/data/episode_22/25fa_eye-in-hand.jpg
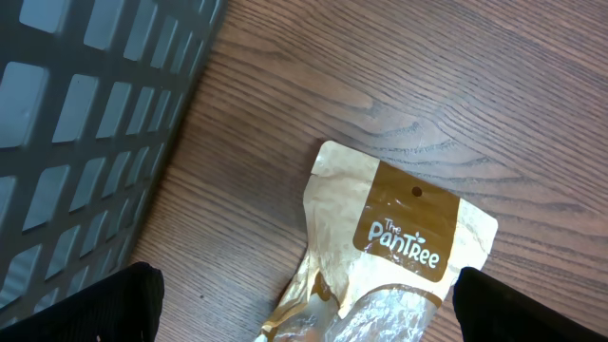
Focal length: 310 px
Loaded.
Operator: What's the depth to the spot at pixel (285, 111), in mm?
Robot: Approximately 247 millimeters
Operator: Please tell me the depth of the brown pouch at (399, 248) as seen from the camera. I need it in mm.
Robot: Approximately 208 millimeters
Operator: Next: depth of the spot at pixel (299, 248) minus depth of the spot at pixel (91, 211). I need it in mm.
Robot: Approximately 108 millimeters
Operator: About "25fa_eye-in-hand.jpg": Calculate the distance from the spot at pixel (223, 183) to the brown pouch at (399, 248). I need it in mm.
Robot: Approximately 148 millimeters
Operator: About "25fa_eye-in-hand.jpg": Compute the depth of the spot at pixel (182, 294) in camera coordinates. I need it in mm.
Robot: Approximately 276 millimeters
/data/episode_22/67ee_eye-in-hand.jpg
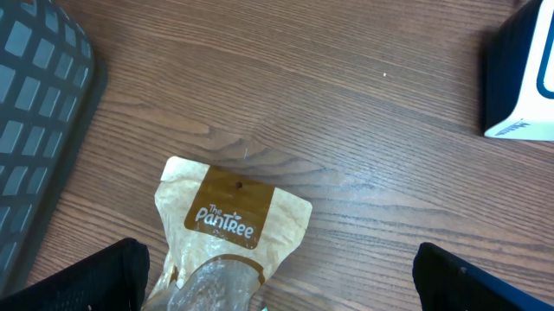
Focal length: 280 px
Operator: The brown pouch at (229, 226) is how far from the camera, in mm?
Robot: Approximately 250 millimeters
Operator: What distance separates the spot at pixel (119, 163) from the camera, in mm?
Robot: Approximately 310 millimeters
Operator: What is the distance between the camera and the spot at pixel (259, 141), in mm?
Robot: Approximately 305 millimeters
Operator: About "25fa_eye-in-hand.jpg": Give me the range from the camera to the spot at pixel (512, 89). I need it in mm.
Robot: Approximately 233 millimeters
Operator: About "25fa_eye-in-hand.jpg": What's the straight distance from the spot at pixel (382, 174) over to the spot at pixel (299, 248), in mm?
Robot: Approximately 96 millimeters
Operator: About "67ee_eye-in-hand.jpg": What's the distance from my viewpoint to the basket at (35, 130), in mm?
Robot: Approximately 235 millimeters
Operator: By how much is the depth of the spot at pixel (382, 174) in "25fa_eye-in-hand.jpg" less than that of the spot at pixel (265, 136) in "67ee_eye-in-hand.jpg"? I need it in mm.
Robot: 83 millimeters
